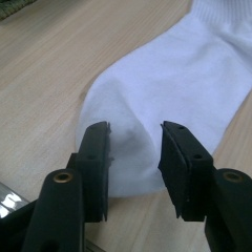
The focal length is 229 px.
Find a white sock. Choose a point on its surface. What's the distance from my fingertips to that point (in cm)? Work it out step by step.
Where the fingertips would meet: pixel (133, 141), depth ~ 11.4 cm
White sock: pixel (200, 79), depth ~ 16.3 cm
Forward = object depth - fingertip depth = 16.3 - 11.4 = 4.9 cm
Right of the fingertips ~ 5.3 cm
Down from the fingertips ~ -4.1 cm
Total distance = sqrt(forward**2 + right**2 + down**2) = sqrt(4.9**2 + 5.3**2 + (-4.1)**2) = 8.3 cm
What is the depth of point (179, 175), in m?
0.08
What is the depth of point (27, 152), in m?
0.11
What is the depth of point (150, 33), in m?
0.18
